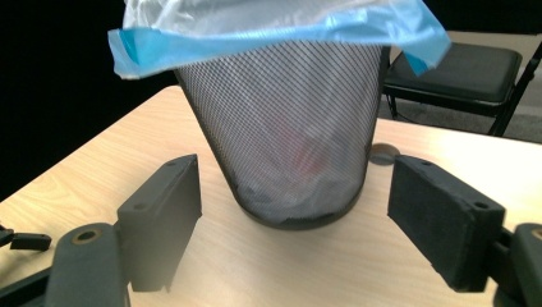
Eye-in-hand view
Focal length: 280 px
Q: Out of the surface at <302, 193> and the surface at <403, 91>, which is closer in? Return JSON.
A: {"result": "surface at <302, 193>"}
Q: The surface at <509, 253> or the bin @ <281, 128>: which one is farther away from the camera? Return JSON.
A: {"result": "bin @ <281, 128>"}
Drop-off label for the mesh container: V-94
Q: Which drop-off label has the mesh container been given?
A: The mesh container's drop-off label is V-94.
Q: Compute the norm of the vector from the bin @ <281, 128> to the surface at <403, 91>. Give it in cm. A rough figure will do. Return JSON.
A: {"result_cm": 91}
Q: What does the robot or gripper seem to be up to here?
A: It seems to be reaching toward a mesh container on a table, perhaps to pick it up or deal with what's in it.
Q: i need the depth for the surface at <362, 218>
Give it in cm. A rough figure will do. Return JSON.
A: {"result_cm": 34}
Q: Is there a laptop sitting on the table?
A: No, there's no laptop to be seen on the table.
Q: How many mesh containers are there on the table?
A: Just one.
